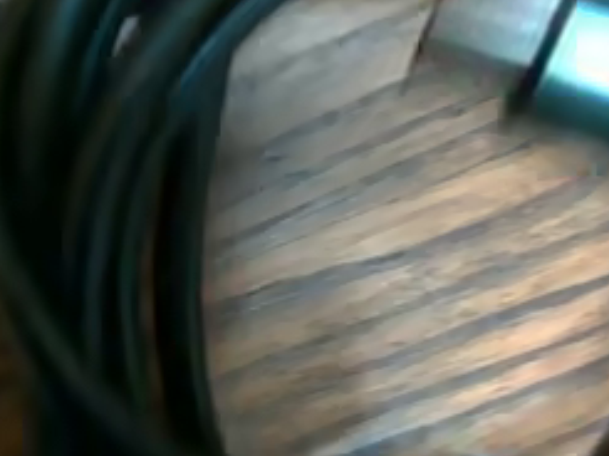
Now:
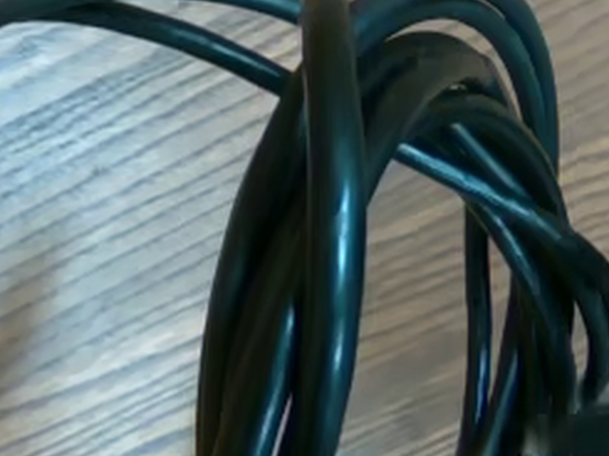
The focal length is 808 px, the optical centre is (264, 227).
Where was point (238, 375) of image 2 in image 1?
on the gripper
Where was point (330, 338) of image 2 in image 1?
moved
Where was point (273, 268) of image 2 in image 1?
on the gripper
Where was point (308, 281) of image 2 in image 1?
on the gripper
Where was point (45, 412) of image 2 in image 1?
out of view
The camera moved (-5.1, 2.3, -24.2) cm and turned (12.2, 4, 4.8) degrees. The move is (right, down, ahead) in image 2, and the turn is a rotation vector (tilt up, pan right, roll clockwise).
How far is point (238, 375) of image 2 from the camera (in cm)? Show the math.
In image 1: it moves with the camera, so can't triangulate
Depth ≈ 8.6 cm
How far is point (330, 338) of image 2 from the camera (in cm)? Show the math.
In image 1: it moved, so can't triangulate
Depth ≈ 8.1 cm
